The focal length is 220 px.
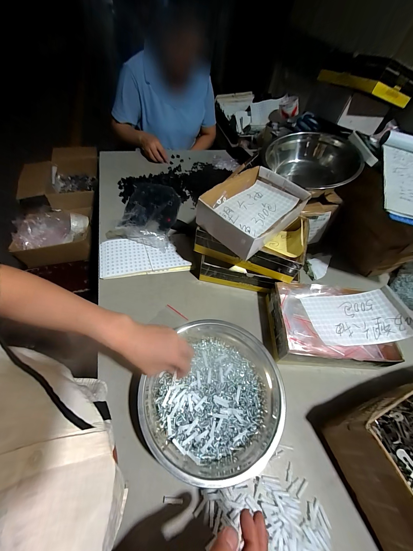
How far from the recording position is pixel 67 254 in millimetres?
977

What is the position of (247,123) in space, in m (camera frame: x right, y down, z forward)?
(0.217, -0.815, 1.180)

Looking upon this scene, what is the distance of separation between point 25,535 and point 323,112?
44.68 inches

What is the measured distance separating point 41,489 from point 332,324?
518 millimetres

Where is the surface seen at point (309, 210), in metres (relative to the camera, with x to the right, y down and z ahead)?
(0.276, -0.173, 0.592)

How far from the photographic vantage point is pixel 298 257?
0.502 metres

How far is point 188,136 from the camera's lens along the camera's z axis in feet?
3.671

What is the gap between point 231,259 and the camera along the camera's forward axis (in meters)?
0.534

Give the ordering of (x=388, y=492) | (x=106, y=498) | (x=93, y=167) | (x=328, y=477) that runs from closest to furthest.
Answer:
(x=106, y=498) < (x=388, y=492) < (x=328, y=477) < (x=93, y=167)

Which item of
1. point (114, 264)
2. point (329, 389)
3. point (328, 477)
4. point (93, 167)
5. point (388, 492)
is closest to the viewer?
point (388, 492)

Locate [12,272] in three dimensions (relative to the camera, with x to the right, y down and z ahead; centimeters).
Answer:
(-29.5, -0.5, 33.6)

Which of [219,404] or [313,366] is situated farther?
[313,366]

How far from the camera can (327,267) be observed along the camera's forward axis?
65.1cm

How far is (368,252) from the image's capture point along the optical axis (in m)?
0.619

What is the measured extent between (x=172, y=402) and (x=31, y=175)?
127.8 cm

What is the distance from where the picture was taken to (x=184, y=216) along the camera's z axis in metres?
0.740

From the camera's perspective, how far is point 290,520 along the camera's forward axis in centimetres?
34.5

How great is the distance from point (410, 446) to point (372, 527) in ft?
0.457

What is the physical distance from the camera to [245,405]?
41.8 cm

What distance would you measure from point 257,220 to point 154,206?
36.0cm

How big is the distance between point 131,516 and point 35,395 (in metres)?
0.270

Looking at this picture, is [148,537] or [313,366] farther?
[313,366]
